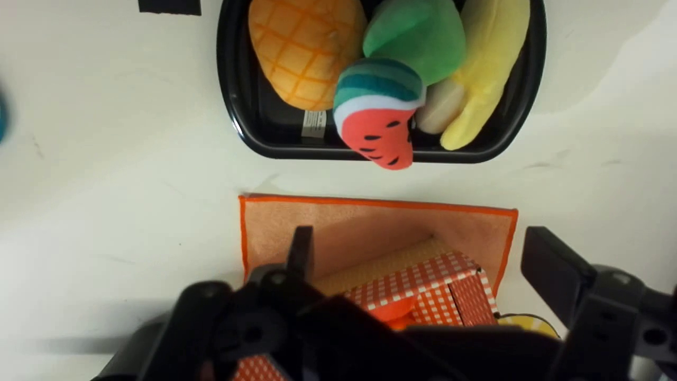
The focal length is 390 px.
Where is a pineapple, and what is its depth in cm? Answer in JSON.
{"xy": [307, 32], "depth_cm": 24.8}
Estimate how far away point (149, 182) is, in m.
0.37
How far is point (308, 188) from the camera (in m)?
0.38
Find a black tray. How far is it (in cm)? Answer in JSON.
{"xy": [266, 119], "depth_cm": 34.6}
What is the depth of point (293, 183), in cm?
37.5
